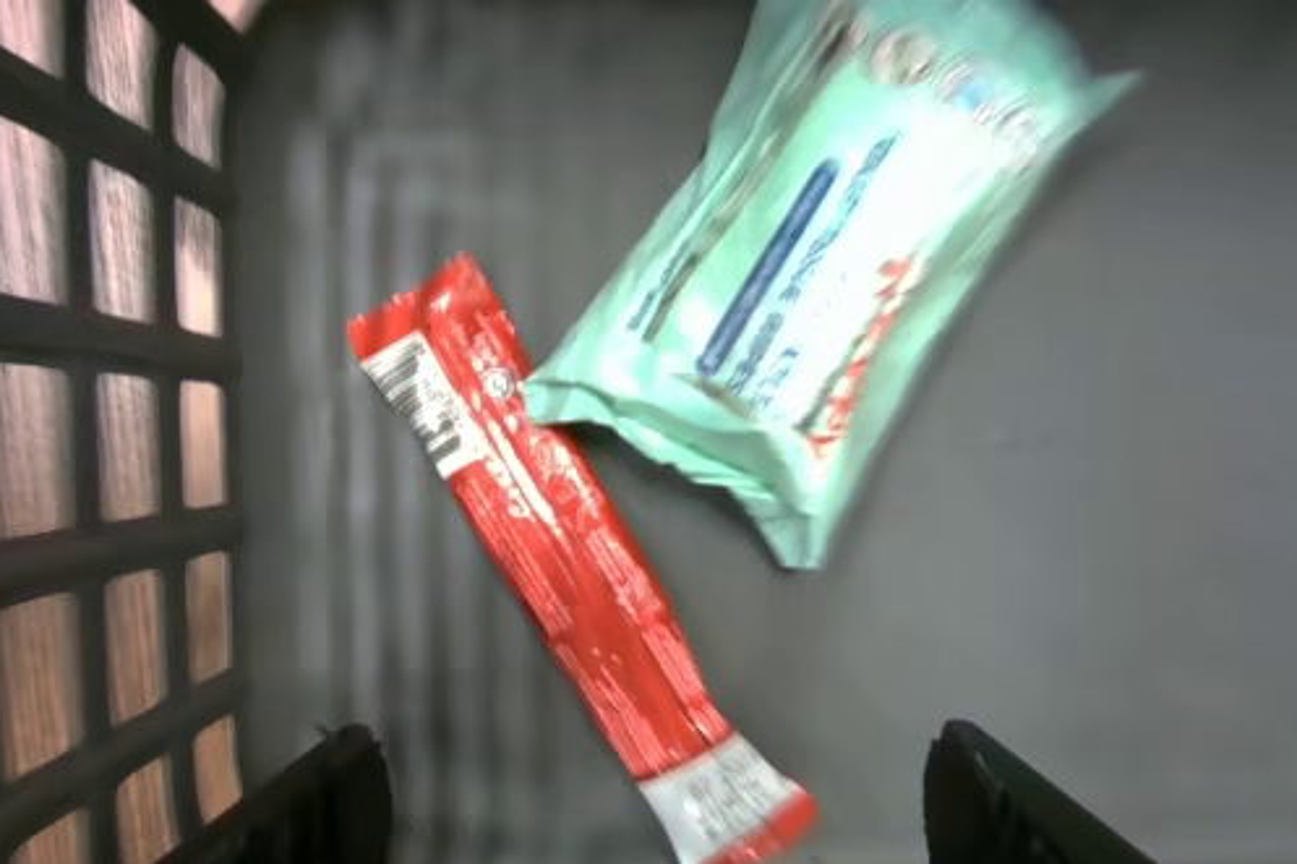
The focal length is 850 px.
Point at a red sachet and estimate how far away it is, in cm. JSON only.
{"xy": [437, 343], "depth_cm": 20.1}
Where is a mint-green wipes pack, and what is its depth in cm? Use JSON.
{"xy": [906, 105], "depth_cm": 19.0}
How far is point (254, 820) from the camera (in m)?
0.070
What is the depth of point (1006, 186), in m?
0.201
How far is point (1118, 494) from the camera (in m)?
0.221
